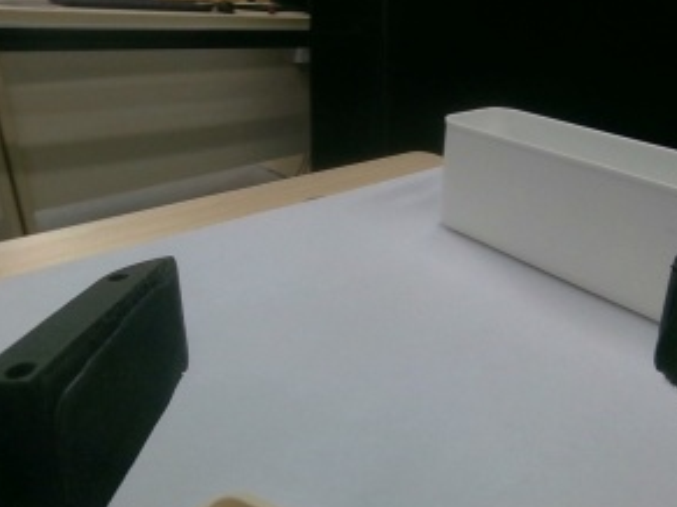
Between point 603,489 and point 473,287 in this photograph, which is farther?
point 473,287

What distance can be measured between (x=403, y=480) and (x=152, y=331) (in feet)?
0.558

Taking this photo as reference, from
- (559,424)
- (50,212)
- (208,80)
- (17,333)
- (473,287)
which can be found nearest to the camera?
(559,424)

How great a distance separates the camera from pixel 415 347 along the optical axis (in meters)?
0.296

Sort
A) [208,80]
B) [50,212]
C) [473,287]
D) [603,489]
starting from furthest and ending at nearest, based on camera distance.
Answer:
[208,80] > [50,212] > [473,287] > [603,489]

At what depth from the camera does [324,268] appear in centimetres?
36.8

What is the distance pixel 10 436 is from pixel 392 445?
19.8cm

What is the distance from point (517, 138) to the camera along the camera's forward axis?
445mm

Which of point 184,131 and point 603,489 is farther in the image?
point 184,131

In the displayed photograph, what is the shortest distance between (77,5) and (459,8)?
0.989m

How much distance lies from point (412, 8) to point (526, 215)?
1080 mm

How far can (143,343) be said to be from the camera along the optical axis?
0.078 meters

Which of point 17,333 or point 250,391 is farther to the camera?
point 17,333

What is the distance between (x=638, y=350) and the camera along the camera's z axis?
0.304 meters

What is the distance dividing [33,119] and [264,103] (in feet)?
2.293

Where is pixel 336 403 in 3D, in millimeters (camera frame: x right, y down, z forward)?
(-1, 75, 255)

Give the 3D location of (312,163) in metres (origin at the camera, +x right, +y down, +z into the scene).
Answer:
(-0.073, -0.263, 1.481)

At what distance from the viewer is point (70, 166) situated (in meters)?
1.387

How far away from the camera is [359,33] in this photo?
1309 mm

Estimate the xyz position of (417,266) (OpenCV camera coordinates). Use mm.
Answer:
(60, 9, 379)

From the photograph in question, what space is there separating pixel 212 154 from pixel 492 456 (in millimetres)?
1580

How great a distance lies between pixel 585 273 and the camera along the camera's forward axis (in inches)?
13.75

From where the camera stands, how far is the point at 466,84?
119.3cm
